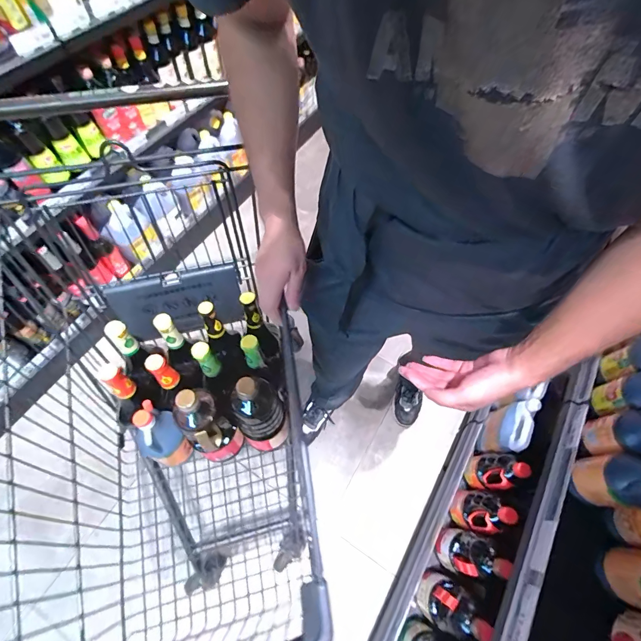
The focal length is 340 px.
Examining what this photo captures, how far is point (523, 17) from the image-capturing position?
0.152 metres

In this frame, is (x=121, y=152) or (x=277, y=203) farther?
(x=121, y=152)

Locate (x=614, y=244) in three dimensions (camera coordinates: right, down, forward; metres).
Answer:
(0.273, -0.071, 0.314)

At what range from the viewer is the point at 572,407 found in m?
0.755

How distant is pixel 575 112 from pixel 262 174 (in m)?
0.339

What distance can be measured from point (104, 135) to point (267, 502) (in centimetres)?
109.3

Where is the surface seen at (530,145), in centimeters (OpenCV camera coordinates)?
(12.2, -10.2, 19.8)

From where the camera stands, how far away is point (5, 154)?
2.676 feet

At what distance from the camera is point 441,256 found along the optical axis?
360mm

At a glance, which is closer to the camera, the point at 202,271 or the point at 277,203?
the point at 277,203

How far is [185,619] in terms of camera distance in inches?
22.94

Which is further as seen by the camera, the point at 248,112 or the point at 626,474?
the point at 626,474

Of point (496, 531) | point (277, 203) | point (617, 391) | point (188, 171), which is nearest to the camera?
point (277, 203)

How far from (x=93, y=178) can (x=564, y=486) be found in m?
1.416

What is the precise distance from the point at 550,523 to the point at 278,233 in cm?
71.5

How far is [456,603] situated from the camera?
717mm

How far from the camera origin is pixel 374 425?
3.996 ft

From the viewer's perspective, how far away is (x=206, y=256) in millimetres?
1620

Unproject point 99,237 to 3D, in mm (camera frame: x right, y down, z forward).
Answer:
(-729, -273, 1119)

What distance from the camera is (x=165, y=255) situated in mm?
1373

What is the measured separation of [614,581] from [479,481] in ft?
1.237

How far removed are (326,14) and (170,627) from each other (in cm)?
83.4

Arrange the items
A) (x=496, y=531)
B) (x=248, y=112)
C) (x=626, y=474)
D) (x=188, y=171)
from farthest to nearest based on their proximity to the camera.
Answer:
1. (x=188, y=171)
2. (x=496, y=531)
3. (x=626, y=474)
4. (x=248, y=112)
